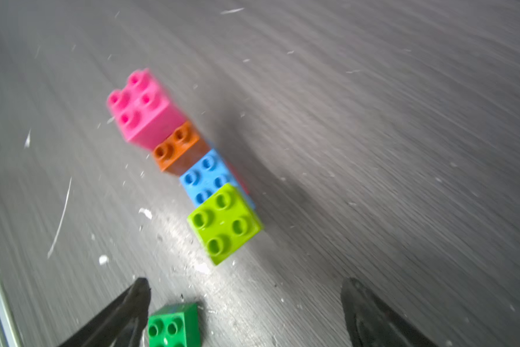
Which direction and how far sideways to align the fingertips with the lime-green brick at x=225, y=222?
Left by 16mm.
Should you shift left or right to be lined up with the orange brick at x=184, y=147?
Left.
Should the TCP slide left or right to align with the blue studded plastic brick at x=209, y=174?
Left.
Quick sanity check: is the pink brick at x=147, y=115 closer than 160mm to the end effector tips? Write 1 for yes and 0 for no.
1
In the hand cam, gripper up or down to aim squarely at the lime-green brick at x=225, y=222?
Up.
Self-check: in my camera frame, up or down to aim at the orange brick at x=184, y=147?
Up.
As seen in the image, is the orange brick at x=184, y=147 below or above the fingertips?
Above.
